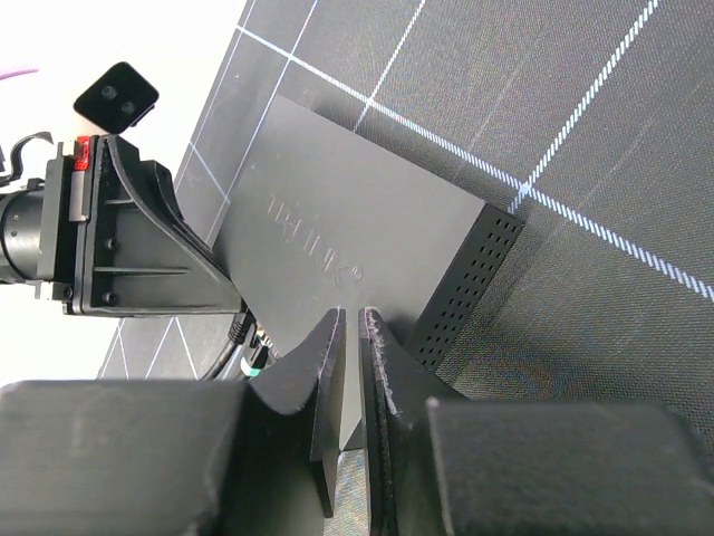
[INFO] range to pixel x=375, y=372: 9.2 centimeters
[INFO] pixel x=489, y=173 camera range: 15.7 centimeters
[INFO] pixel x=16, y=221 or pixel x=22, y=303 nearer camera: pixel x=16, y=221
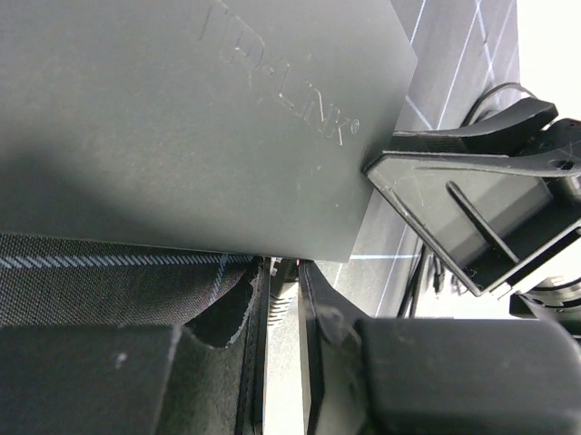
[INFO] range to pixel x=172, y=36: 6.8 centimeters
[INFO] pixel x=292, y=208 camera range: 11.9 centimeters
[INFO] pixel x=516, y=395 or pixel x=487, y=25 nearer camera: pixel x=516, y=395
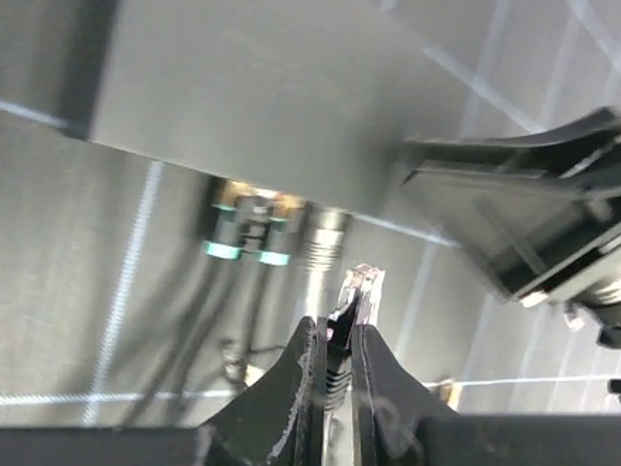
[INFO] range to pixel x=543, y=371: 56.7 centimeters
[INFO] pixel x=150, y=153 camera range: 21.0 centimeters
[INFO] pixel x=507, y=122 or pixel x=123, y=122 nearer camera: pixel x=123, y=122
